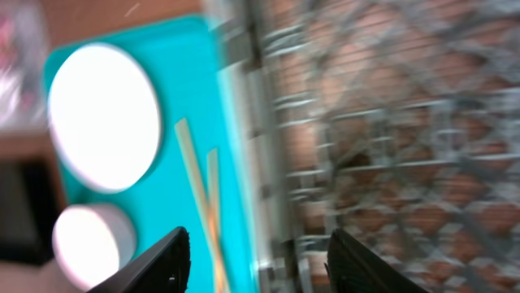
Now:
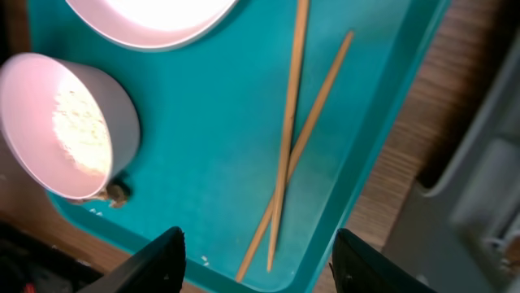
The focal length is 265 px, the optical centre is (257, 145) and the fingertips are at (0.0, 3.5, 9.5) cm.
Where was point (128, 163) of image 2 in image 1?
[132, 255]
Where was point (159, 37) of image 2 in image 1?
[130, 179]
